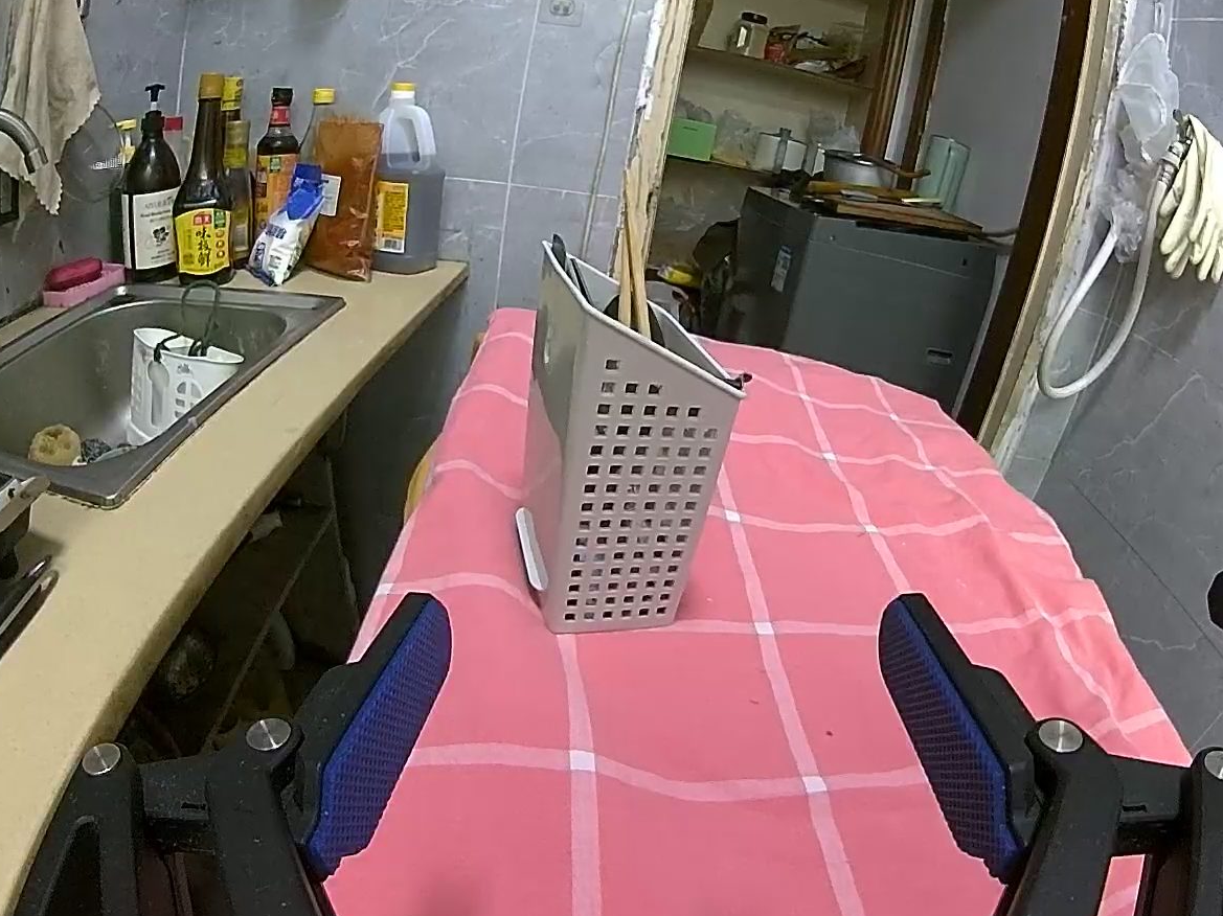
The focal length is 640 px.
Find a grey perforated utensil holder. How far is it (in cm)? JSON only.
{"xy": [625, 480], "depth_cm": 27.1}
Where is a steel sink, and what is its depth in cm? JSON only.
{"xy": [122, 365], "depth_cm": 56.4}
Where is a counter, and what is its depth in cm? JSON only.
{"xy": [164, 553], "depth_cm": 26.8}
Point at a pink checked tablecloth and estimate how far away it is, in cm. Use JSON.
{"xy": [708, 825], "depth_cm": 21.8}
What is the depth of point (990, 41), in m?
1.326
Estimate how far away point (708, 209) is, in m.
2.100
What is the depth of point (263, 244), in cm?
67.2
